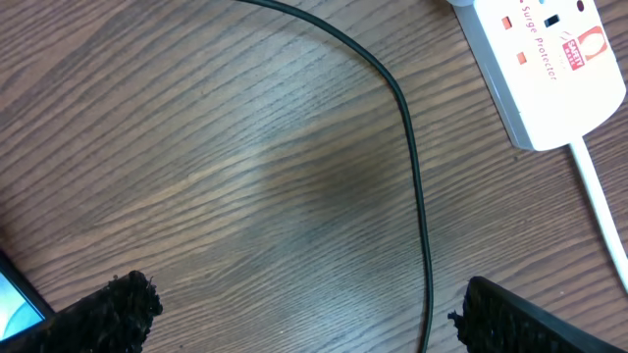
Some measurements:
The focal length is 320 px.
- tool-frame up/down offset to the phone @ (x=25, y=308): down: 0.126 m
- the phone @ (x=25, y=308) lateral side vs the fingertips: left
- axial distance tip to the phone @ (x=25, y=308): 0.108 m
